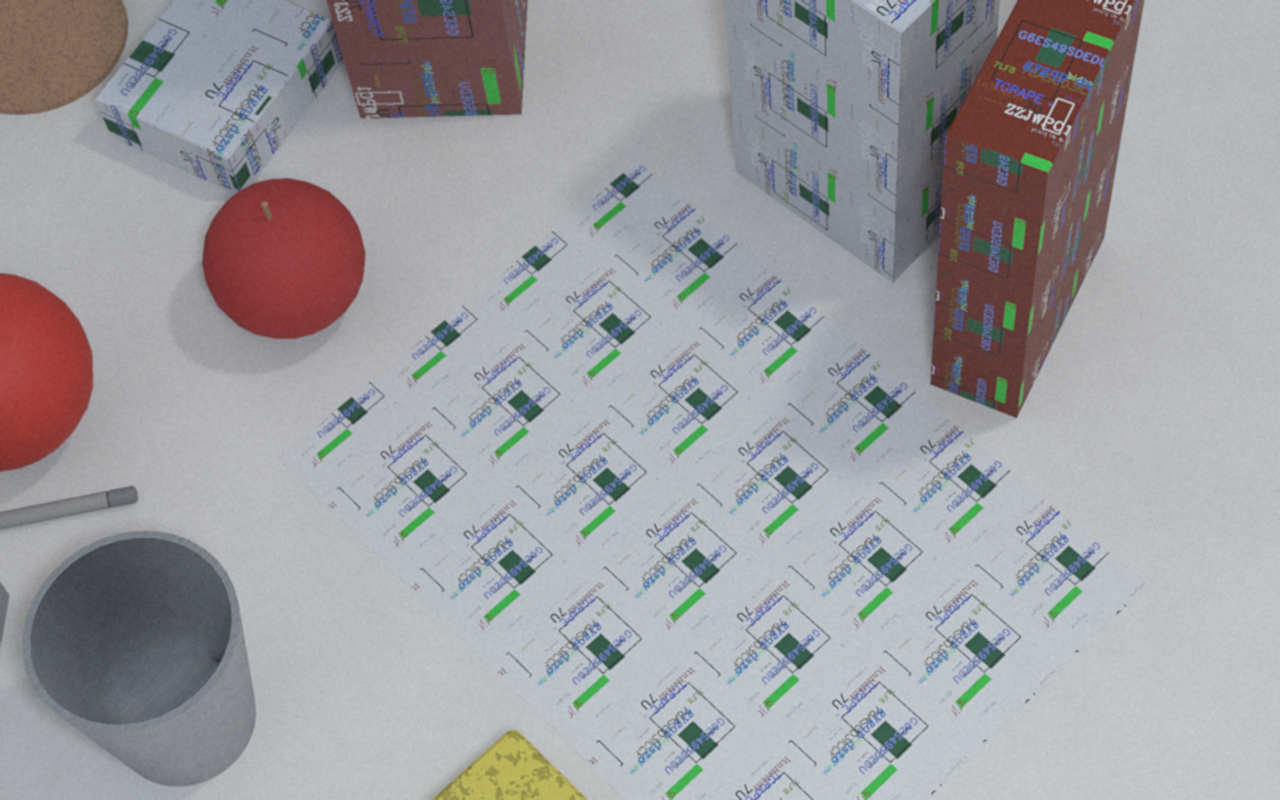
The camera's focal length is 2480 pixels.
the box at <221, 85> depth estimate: 1.11 metres
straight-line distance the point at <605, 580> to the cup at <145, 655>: 0.19 metres
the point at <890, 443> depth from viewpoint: 1.03 metres
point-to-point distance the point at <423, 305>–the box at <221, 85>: 0.14 metres
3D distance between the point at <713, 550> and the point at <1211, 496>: 0.20 metres
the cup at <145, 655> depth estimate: 0.99 metres
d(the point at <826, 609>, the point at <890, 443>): 0.08 metres
